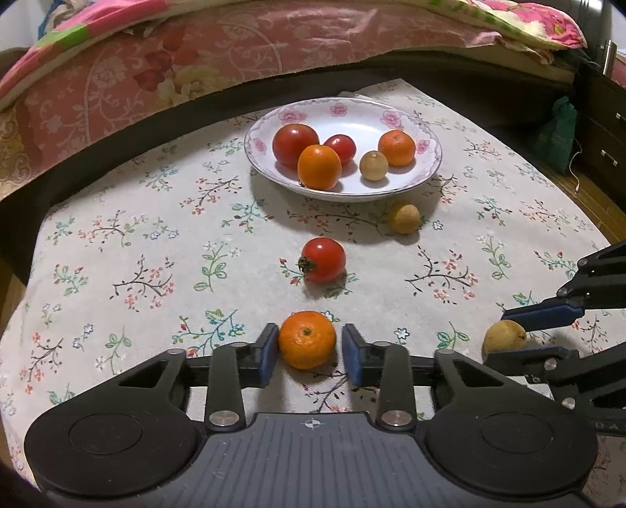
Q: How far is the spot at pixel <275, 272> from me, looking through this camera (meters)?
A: 0.196 meters
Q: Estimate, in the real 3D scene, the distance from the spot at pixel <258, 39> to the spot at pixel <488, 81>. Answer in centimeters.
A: 53.9 centimeters
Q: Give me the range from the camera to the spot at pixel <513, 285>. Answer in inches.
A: 7.2 inches
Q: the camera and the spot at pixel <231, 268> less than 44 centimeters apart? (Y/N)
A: Y
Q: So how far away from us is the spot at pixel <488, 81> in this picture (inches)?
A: 19.1 inches
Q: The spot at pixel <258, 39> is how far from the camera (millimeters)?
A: 269 millimeters
